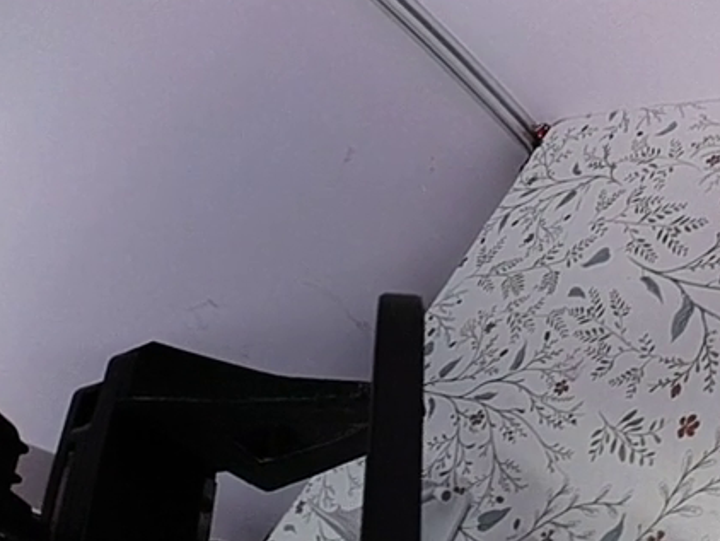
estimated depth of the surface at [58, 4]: 57.0 cm
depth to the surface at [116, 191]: 62.5 cm
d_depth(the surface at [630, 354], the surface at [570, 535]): 5.9 cm
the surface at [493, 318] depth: 57.8 cm
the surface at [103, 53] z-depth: 59.8 cm
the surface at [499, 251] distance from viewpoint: 64.8 cm
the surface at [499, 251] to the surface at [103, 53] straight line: 51.2 cm
